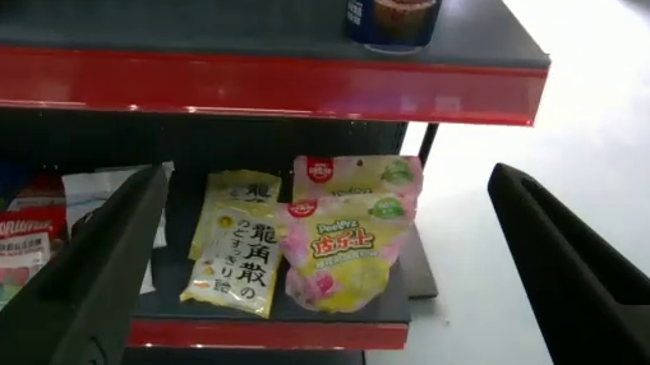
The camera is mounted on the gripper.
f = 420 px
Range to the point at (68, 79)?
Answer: 10.1 in
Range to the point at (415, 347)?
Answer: 41.3 in
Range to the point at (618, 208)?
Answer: 59.8 in
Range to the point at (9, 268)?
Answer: 21.9 in
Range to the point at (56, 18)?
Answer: 11.1 in
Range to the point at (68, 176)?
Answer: 24.6 in
